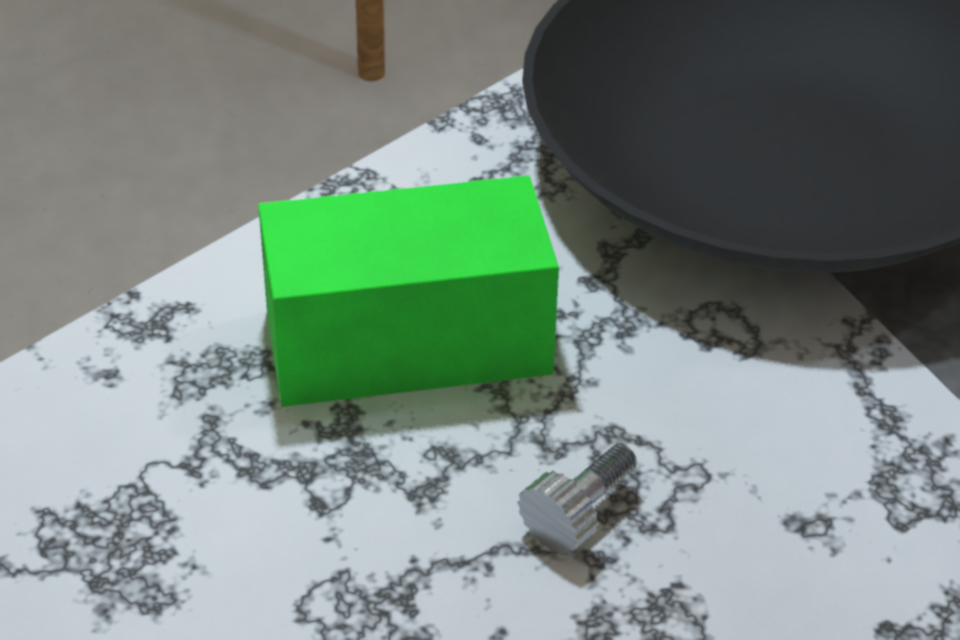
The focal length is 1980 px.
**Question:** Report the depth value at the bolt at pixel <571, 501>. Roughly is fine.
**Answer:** 19 in.

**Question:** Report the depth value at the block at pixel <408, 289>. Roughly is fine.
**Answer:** 20 in.

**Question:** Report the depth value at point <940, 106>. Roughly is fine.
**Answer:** 24 in.

